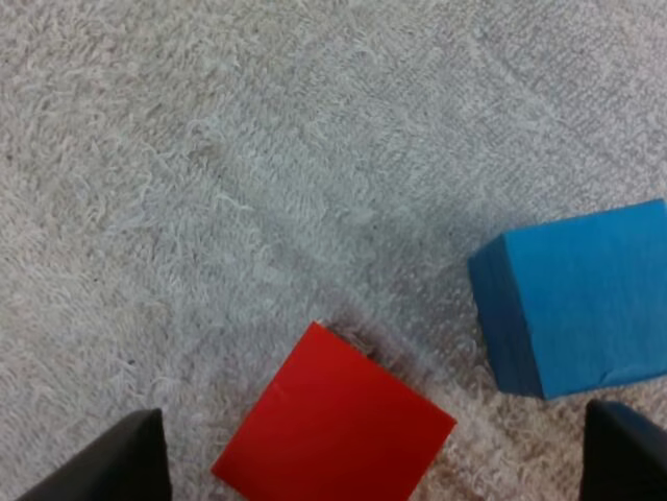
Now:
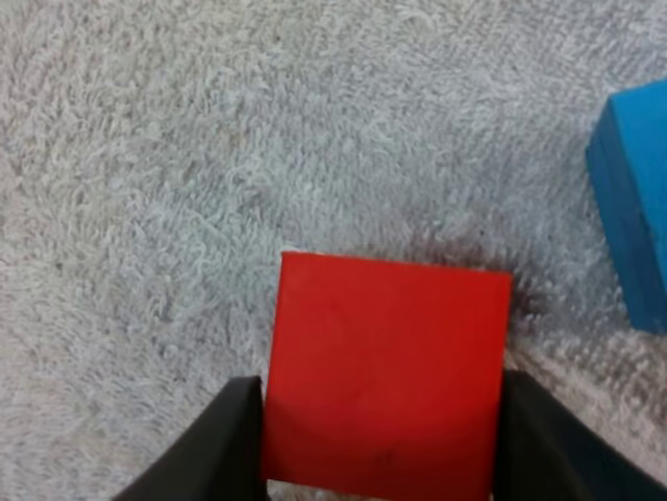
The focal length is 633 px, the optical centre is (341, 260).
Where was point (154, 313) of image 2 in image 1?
[91, 219]
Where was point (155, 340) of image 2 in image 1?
[85, 243]
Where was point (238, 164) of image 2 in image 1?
[198, 117]
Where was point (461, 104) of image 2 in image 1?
[383, 127]
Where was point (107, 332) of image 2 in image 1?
[42, 225]
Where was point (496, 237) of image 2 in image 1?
[384, 230]
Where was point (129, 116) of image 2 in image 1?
[111, 50]
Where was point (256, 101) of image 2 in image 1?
[227, 73]
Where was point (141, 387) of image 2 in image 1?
[61, 279]
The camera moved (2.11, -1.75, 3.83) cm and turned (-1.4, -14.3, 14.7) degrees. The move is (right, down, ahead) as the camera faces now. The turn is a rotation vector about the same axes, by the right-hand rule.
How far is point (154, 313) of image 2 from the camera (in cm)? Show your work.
Match in image 1: (91, 219)
Lens distortion: small
With the camera's turn undone = (91, 219) rotated by (1.4, 14.3, -14.7) degrees = (255, 248)
Shift in x = 255 - 154 = 101 px
Pixels from centre = 255 - 341 = -86 px
Depth = (focal length · move right - pixels from centre · move ahead) / shift = (633 · 2.11 - (-86) · 3.83) / 101 = (1335.63 - (-329.38)) / 101 = 1665.01 / 101 = 16.5 cm
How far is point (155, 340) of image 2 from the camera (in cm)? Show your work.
Match in image 1: (85, 243)
Lens distortion: small
With the camera's turn undone = (85, 243) rotated by (1.4, 14.3, -14.7) degrees = (255, 271)
Shift in x = 255 - 155 = 100 px
Pixels from centre = 255 - 341 = -86 px
Depth = (focal length · move right - pixels from centre · move ahead) / shift = (633 · 2.11 - (-86) · 3.83) / 100 = (1335.63 - (-329.38)) / 100 = 1665.01 / 100 = 16.7 cm
